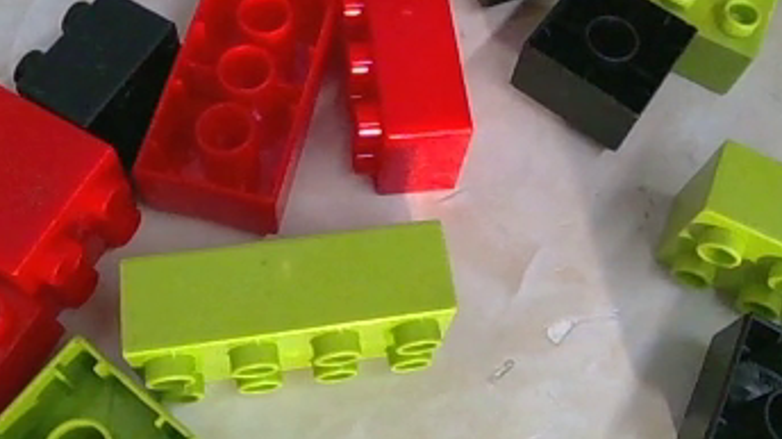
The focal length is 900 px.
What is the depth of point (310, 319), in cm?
16.9
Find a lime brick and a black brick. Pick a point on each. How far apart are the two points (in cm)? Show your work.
Lime brick: pixel (287, 308), depth ~ 17.0 cm
Black brick: pixel (778, 415), depth ~ 17.7 cm
Gap across the image ~ 10.0 cm
Depth gap = 17.7 - 17.0 = 0.7 cm
Distance = sqrt(gap across the image**2 + depth gap**2) = sqrt(10.0**2 + 0.7**2) = 10.0 cm
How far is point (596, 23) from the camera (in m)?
0.217
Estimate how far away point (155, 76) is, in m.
0.201
